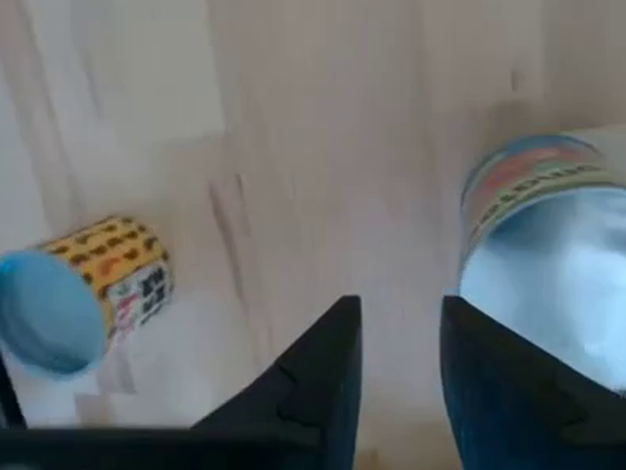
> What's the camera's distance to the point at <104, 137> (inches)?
10.5
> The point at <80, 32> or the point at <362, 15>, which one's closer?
point at <362, 15>
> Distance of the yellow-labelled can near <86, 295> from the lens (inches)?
9.1
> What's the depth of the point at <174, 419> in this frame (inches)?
12.3
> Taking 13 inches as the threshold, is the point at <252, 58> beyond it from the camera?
no
